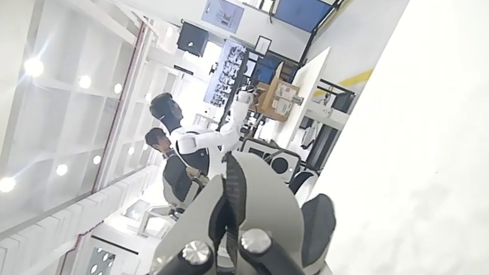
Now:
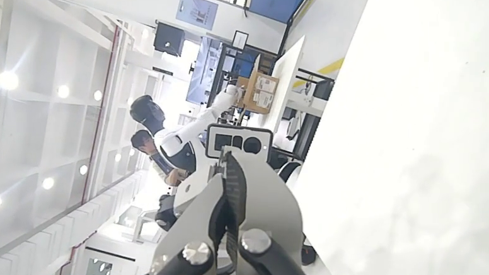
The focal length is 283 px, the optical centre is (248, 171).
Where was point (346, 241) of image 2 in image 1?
[357, 253]
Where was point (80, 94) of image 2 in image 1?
[101, 86]
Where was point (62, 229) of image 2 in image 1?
[71, 216]
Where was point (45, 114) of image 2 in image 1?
[66, 102]
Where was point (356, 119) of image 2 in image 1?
[377, 135]
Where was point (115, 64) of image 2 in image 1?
[137, 59]
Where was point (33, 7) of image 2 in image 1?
out of view
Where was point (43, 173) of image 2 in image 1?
[57, 160]
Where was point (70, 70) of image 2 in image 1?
[93, 61]
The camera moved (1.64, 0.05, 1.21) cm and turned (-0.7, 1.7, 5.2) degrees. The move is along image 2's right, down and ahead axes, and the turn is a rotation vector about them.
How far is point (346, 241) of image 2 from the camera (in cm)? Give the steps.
In image 1: (357, 253)
Lens distortion: small
Without the rotation = (357, 253) rotated by (0.7, -1.7, -5.2) degrees = (354, 239)
Disparity in x = 354 - 346 = 8 px, too small to triangulate
Depth ~ 39.6 cm
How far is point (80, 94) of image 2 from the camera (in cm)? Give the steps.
In image 1: (101, 86)
Lens distortion: small
Without the rotation = (101, 86) rotated by (0.7, -1.7, -5.2) degrees = (82, 95)
Disparity in x = 82 - 80 = 2 px, too small to triangulate
Depth ~ 424.3 cm
